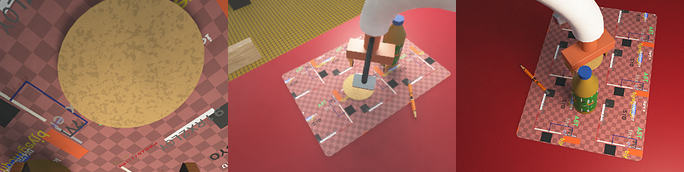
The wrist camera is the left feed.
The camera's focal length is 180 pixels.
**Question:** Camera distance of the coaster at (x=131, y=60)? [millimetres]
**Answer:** About 126mm.

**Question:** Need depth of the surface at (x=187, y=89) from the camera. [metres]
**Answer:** 0.142m from the camera.

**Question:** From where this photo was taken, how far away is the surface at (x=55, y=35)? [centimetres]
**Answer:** It's 11.6cm away.

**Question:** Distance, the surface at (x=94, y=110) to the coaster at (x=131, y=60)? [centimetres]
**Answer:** The distance is about 5.0cm.

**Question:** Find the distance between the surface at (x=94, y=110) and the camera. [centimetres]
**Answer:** The surface at (x=94, y=110) sits about 14.5cm away.

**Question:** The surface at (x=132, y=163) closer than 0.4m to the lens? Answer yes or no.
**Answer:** Yes.

